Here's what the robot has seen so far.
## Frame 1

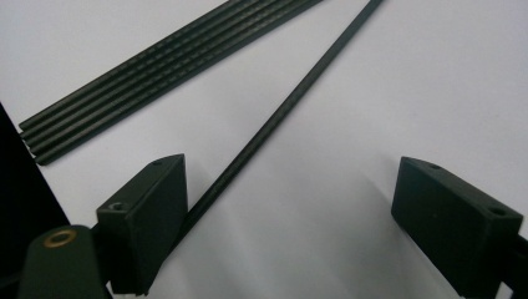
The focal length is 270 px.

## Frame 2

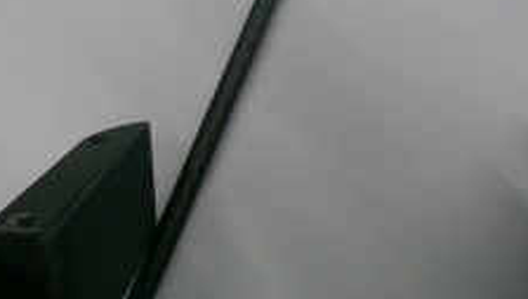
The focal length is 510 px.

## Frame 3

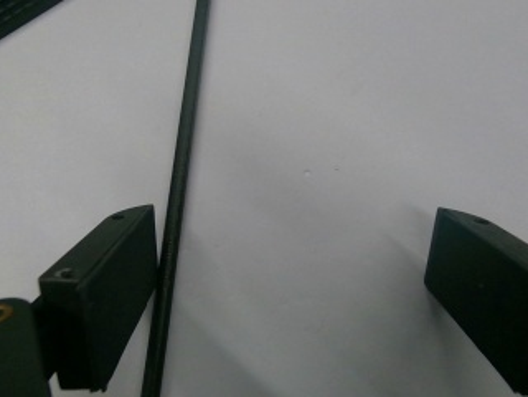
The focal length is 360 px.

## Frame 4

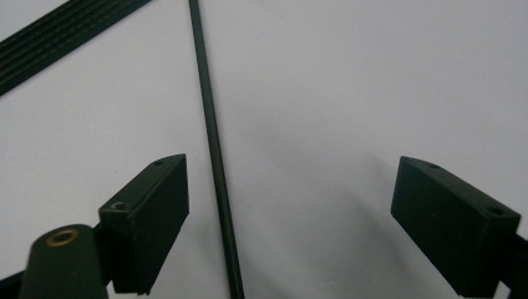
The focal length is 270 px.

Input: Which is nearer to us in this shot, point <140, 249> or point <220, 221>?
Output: point <140, 249>
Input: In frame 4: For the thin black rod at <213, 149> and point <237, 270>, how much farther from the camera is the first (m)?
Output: about 0.020 m
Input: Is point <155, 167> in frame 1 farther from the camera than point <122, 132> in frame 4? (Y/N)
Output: N
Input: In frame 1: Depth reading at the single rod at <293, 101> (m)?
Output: about 0.123 m
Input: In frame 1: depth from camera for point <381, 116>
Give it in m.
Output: about 0.121 m
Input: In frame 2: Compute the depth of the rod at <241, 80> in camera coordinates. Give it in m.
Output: about 0.117 m
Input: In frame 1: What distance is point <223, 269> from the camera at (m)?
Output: about 0.094 m
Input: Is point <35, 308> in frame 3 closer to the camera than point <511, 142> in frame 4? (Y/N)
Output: Y
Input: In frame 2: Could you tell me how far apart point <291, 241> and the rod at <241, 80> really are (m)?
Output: about 0.038 m
